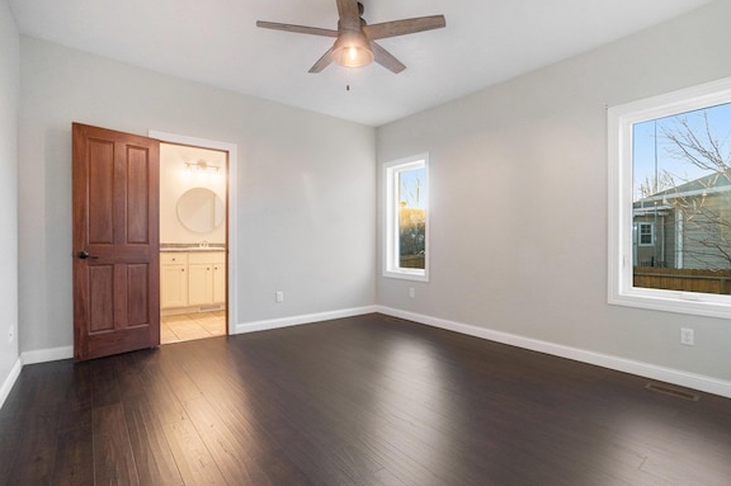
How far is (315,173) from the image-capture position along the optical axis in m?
5.03

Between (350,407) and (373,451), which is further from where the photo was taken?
(350,407)

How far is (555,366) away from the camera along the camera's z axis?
10.4 feet

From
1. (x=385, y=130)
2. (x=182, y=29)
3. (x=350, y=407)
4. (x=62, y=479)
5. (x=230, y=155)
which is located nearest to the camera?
(x=62, y=479)

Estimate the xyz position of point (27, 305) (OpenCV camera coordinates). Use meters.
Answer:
(-3.00, 0.55, 3.23)

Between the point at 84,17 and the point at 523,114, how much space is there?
406 centimetres

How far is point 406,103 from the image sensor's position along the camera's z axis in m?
4.61

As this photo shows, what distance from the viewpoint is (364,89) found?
13.7 feet

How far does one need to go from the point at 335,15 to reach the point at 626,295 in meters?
3.40

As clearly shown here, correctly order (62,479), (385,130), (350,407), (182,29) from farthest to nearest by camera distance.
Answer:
(385,130) → (182,29) → (350,407) → (62,479)

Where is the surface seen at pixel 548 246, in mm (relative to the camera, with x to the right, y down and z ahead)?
(1863, 39, 3544)

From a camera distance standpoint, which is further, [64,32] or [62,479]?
[64,32]

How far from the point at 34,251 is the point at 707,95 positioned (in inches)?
226

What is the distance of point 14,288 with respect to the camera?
3007mm

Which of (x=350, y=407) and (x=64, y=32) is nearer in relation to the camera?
(x=350, y=407)

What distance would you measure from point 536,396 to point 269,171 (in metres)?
3.82

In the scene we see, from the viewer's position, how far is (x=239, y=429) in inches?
83.7

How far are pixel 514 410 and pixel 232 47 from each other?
12.5 feet

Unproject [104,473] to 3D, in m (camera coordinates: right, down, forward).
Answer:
(-1.25, 1.11, 1.73)

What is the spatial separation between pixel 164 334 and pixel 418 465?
377cm

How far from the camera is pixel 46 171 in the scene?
3.32 metres

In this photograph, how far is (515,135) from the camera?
382 cm

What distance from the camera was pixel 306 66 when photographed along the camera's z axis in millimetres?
3652
